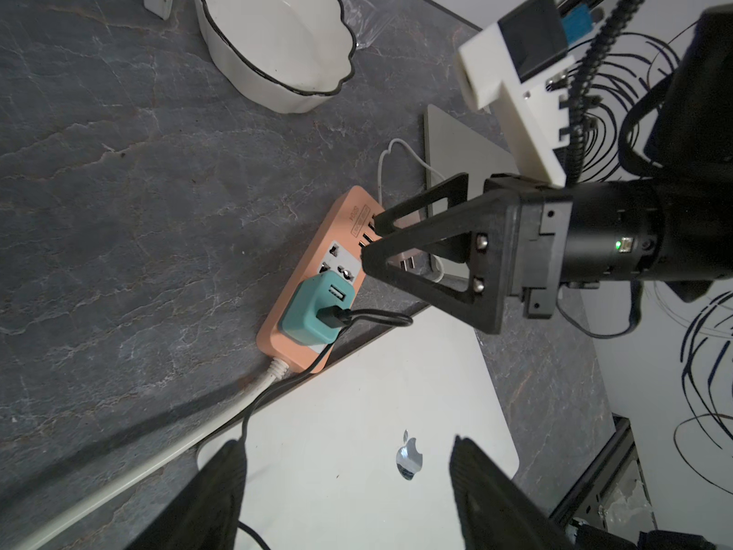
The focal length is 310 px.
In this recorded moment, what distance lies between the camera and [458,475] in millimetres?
91

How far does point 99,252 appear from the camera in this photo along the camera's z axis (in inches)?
7.22

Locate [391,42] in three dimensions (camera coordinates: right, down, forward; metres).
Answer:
(0.031, -0.283, 0.405)

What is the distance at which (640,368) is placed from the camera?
60.1cm

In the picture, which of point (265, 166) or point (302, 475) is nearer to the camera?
point (302, 475)

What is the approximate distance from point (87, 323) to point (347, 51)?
0.297 metres

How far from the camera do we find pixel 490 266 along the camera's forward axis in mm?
152

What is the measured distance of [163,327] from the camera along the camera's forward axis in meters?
0.197

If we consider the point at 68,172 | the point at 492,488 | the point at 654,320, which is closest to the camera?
the point at 492,488

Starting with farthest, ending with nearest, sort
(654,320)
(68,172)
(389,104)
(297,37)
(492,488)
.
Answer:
(654,320)
(389,104)
(297,37)
(68,172)
(492,488)

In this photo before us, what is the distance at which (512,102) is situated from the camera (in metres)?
0.167

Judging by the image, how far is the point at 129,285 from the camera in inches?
7.47

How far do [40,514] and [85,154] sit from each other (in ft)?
0.641

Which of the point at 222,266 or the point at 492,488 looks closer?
the point at 492,488

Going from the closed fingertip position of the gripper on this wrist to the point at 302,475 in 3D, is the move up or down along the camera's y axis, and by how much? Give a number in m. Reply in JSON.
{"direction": "down", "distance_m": 0.086}

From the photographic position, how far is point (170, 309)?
0.201m

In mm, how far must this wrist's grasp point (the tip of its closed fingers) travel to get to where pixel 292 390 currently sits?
148

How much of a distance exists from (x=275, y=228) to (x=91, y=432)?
0.174 metres

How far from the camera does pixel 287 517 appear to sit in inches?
8.29

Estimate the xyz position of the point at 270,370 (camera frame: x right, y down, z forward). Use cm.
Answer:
(-7.1, 6.6, 22.2)

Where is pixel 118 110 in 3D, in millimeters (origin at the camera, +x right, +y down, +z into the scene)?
(-173, -108, 204)

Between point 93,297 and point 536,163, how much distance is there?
27.1cm

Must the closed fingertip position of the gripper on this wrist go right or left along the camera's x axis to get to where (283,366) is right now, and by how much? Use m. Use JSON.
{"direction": "left", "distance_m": 0.056}

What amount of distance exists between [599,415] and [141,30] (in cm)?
78.1

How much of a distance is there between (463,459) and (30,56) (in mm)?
311

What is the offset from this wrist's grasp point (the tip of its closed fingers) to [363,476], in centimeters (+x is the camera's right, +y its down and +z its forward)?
(0.3, 10.3, 15.7)
